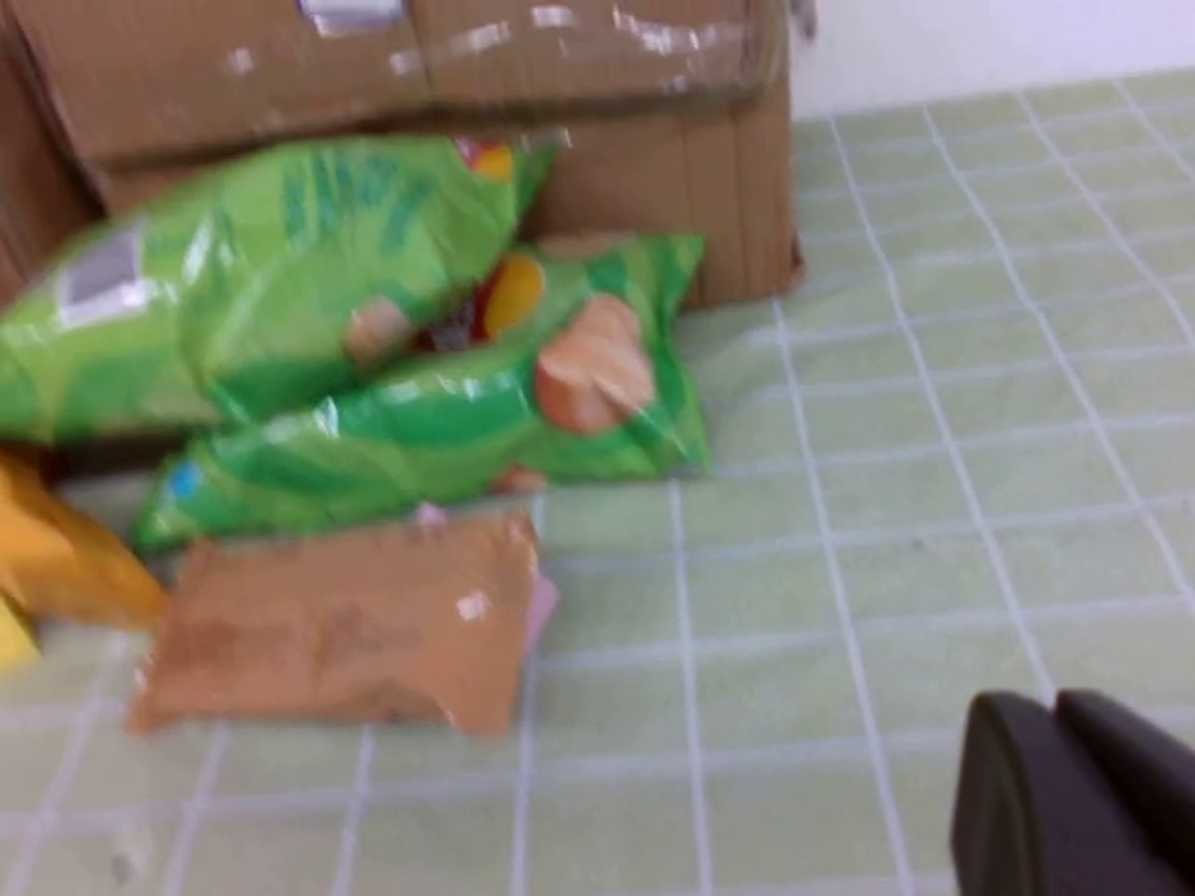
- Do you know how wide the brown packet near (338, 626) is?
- about 2.1 in
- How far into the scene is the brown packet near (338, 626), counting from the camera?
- about 12.4 in
